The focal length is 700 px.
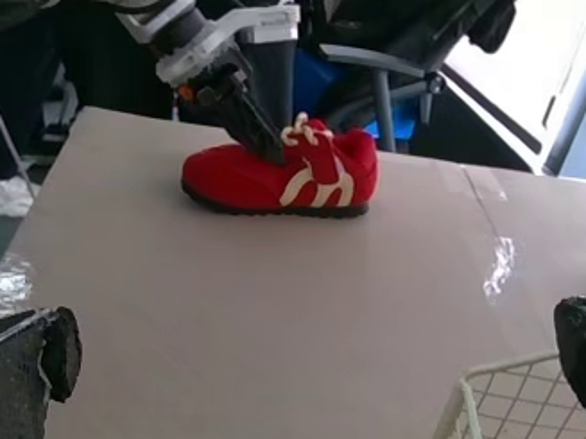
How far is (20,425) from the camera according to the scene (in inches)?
3.30

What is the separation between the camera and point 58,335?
9.8 cm

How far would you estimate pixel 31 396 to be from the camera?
88mm

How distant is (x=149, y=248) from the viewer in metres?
0.531

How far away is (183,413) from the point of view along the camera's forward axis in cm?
39.7

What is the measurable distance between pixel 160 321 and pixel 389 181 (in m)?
0.311

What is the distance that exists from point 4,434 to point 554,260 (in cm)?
58.5

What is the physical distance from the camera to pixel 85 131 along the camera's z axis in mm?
689

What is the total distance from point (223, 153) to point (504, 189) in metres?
0.296

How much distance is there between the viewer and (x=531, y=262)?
597 mm

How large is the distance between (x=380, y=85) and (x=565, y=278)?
81.0 cm

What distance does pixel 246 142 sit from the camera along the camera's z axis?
1.911ft

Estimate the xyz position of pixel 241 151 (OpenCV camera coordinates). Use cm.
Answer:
(-4.7, -5.7, 59.9)

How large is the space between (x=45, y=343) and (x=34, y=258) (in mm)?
430

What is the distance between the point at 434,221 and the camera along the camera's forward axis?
25.04 inches

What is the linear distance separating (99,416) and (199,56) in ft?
0.913

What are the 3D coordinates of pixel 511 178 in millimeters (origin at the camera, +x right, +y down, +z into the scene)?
(222, -41, 737)

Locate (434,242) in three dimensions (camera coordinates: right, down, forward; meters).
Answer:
(0.118, 0.021, 0.605)
